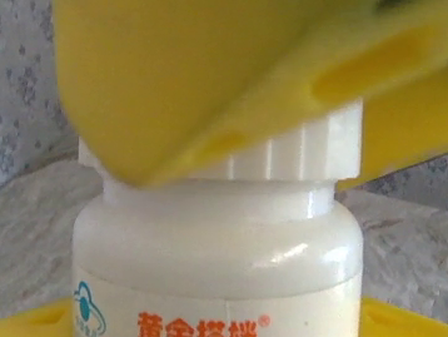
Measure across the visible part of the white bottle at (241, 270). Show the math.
Physical span ≈ 3.9 cm
Opposite edges: (74, 270), (361, 270)
Span in the image = 361 - 74 = 287 px
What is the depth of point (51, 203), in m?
0.565
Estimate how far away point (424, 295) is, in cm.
46.3
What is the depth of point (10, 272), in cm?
47.2
